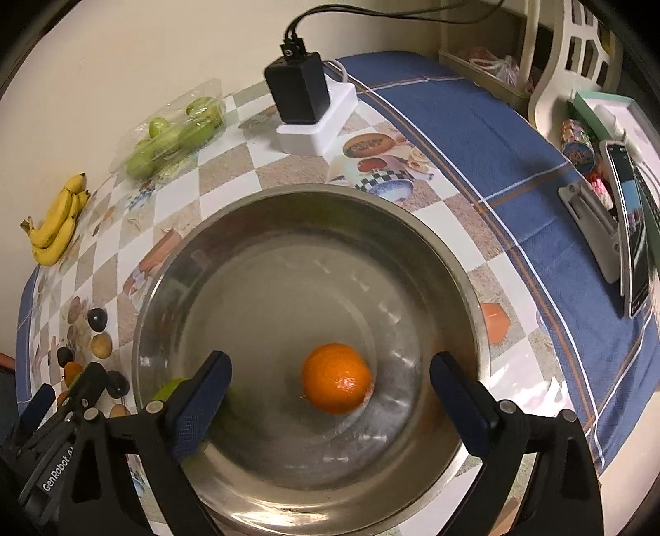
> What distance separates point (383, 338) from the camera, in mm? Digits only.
154
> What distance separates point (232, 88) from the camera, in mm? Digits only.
323
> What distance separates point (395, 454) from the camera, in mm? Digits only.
124
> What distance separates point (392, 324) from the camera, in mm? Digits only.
156
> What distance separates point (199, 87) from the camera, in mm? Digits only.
271
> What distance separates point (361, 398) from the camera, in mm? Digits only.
115
